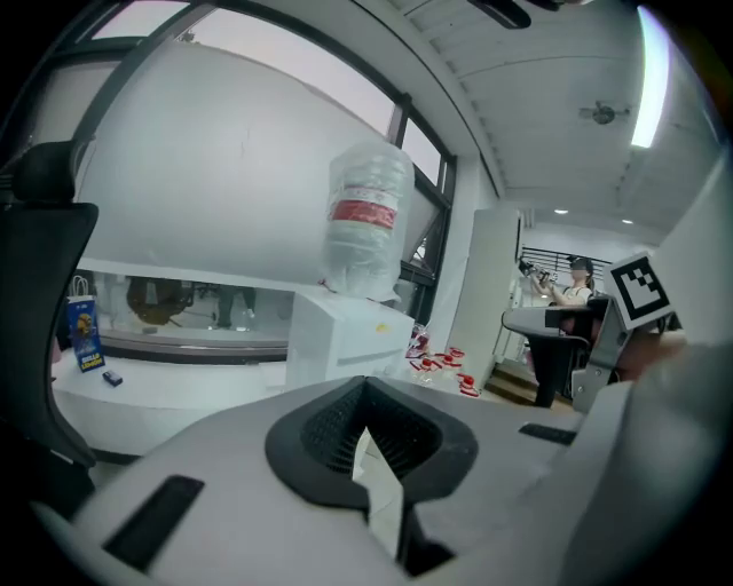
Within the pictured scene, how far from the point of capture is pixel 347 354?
1.272 ft

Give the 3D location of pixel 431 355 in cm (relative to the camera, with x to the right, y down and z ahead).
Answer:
(50.8, 48.2, 123.7)

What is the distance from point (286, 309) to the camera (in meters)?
0.911

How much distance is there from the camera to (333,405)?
0.255ft

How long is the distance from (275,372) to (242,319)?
1.030 feet

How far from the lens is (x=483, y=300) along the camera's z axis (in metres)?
1.340

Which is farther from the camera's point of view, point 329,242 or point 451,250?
point 451,250

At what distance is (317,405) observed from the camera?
0.240 ft

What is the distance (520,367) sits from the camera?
5.881 ft

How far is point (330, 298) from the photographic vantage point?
17.87 inches

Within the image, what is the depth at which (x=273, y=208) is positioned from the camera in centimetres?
74.5

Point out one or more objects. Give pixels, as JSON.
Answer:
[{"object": "water dispenser", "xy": [343, 338]}]

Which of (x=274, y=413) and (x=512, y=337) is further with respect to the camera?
(x=512, y=337)

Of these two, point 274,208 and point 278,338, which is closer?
point 274,208

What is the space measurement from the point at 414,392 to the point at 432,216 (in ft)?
6.214

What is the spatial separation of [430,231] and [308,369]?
67.69 inches

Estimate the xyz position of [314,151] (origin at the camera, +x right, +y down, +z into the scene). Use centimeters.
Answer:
(-27.5, -77.3, 77.9)

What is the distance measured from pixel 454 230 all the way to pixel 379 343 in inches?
64.00
